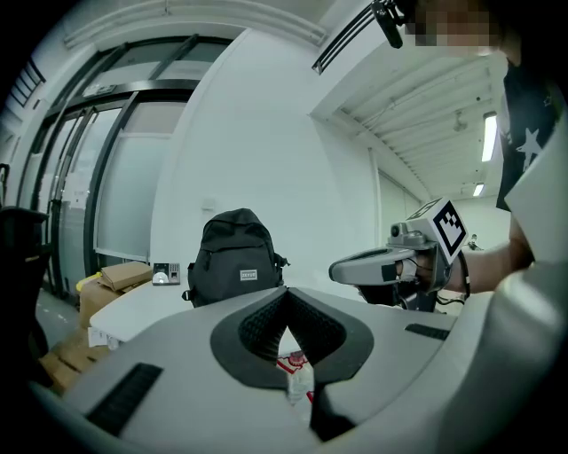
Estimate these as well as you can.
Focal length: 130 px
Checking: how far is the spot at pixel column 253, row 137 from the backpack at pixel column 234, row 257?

40.9 inches

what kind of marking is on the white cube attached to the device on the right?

a black and white square marker pattern

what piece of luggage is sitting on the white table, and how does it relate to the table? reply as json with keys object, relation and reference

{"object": "backpack", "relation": "on", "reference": "white table"}

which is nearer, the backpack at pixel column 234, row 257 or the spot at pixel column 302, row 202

the backpack at pixel column 234, row 257

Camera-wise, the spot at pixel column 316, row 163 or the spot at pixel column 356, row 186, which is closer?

the spot at pixel column 316, row 163

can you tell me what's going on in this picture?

a wide fisheye view from a gripper shows a dark bag on a white table in a bright room, with a person on the right holding another gripper-like device and cardboard boxes on the left.

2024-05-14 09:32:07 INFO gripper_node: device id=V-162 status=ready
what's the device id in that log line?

V-162

